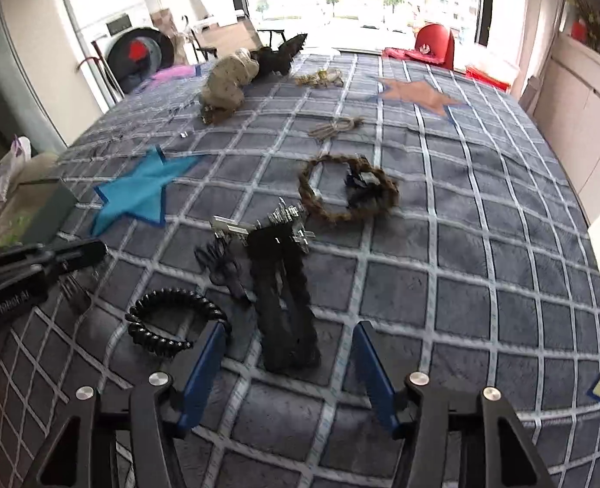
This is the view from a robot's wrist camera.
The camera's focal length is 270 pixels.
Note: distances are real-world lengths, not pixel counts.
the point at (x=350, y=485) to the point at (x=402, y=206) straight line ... 0.166 m
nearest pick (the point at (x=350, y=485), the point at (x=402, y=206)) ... the point at (x=350, y=485)
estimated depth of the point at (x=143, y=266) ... 0.158 m
